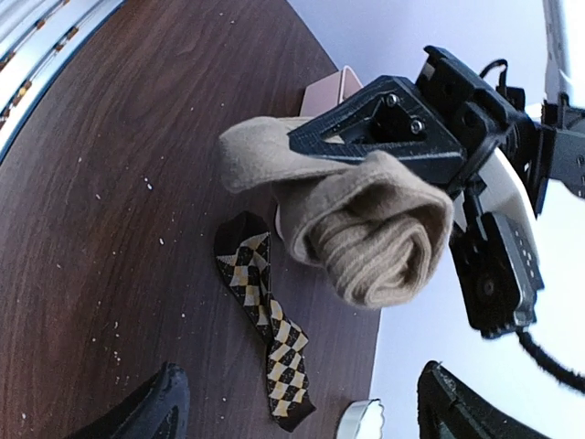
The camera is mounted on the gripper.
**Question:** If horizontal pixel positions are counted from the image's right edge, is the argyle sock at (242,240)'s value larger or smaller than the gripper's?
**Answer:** Larger

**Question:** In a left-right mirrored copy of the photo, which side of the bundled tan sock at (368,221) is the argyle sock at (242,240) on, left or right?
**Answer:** Right

